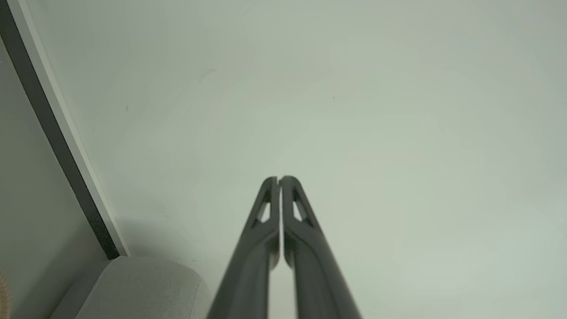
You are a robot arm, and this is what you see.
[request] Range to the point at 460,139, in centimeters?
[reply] 60.6
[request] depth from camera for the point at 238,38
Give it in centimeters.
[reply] 48.7
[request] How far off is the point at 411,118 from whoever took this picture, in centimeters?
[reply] 57.8
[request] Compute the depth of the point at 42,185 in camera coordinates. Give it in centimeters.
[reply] 57.1
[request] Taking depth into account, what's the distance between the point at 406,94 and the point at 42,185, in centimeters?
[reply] 78.8
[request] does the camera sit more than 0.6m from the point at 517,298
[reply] Yes.
